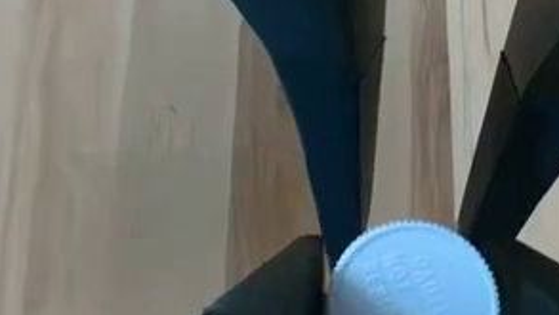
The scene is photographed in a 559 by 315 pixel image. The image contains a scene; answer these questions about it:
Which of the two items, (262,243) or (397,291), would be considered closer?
(397,291)

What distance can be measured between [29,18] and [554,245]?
229mm

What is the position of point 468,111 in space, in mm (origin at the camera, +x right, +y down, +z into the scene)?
(79, -19, 249)

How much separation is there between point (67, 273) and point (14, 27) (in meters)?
0.102

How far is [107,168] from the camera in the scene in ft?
0.800

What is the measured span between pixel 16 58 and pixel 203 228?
0.333 ft

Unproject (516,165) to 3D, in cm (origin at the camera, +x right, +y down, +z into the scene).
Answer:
(4.5, 0.1, 11.3)

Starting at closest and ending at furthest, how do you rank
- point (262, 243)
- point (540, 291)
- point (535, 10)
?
point (540, 291), point (535, 10), point (262, 243)

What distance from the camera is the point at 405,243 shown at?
0.088m

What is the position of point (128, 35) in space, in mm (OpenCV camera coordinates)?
(-60, -49, 260)

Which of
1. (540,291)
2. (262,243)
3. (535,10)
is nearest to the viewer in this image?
(540,291)

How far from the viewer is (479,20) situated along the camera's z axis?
0.261 m

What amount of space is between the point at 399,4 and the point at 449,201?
8.8 centimetres

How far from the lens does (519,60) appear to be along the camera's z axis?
11.1 centimetres

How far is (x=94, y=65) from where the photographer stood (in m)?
0.257

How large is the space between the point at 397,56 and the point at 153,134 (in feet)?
0.340

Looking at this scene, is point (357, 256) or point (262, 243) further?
point (262, 243)

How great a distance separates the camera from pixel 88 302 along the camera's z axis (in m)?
0.230

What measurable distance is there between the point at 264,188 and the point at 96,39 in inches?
3.61

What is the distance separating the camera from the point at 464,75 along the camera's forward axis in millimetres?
254

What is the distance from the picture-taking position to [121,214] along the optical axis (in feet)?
0.784

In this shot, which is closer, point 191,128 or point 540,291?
point 540,291

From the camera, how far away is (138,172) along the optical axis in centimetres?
24.4
